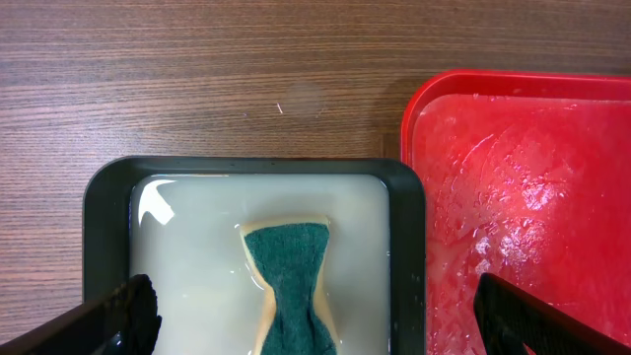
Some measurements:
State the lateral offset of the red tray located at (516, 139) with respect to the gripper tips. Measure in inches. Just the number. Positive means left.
-6.0
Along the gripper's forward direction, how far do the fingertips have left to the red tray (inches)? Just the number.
6.2
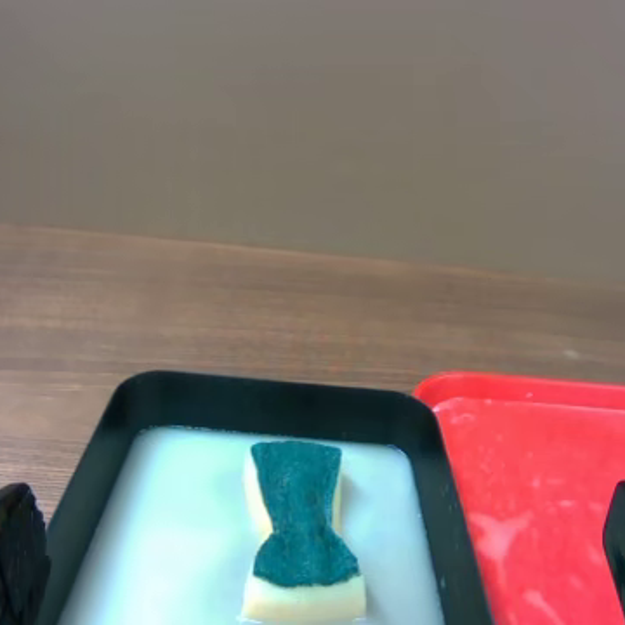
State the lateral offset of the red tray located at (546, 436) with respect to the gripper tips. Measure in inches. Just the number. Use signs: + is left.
-5.9
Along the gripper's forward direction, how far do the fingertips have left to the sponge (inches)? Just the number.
3.7
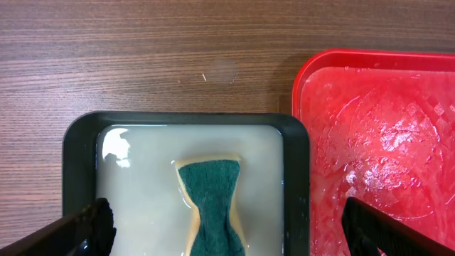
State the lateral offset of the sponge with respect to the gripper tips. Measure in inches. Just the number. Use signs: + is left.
0.6
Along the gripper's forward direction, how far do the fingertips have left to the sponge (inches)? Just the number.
3.1
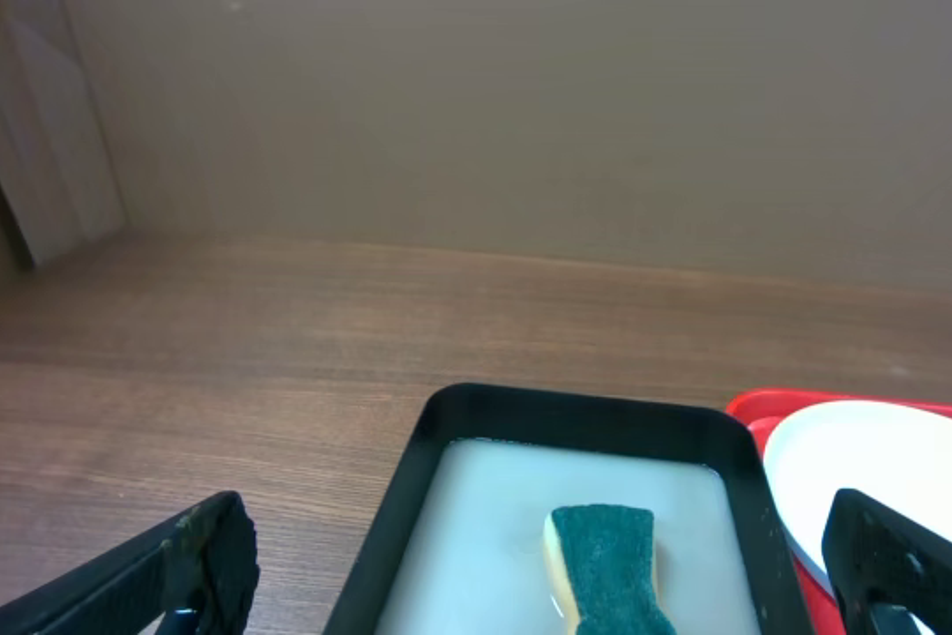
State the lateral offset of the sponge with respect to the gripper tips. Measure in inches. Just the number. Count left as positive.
-1.1
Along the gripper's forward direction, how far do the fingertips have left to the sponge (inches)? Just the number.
4.4
